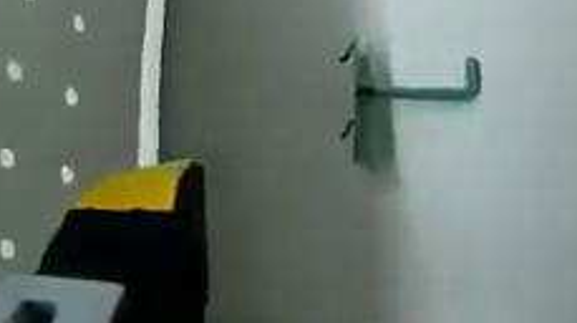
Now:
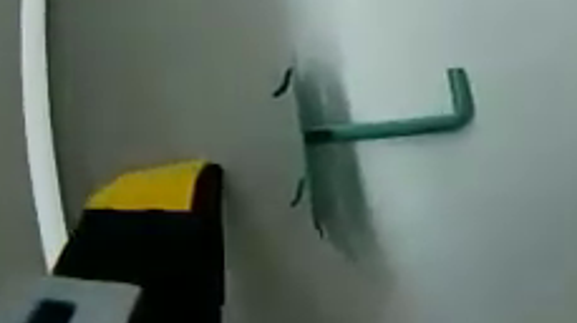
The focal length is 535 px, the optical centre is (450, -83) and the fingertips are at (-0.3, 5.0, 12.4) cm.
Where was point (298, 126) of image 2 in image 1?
[353, 83]
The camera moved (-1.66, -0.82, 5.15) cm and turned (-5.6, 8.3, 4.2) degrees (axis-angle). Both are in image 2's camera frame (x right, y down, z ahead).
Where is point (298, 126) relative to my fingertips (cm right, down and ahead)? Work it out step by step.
Match in image 1: (353, 83)
Lens distortion: too large to triangulate
Estimated depth: about 12.3 cm
Right of the camera: about -3.8 cm
Down from the camera: about 5.2 cm
From the fingertips = (right, down, depth) - fingertips = (-3.8, 5.2, 12.3) - (-0.3, 5.0, 12.4) = (-3.5, 0.2, -0.1) cm
Is that point where the fingertips would close? maybe
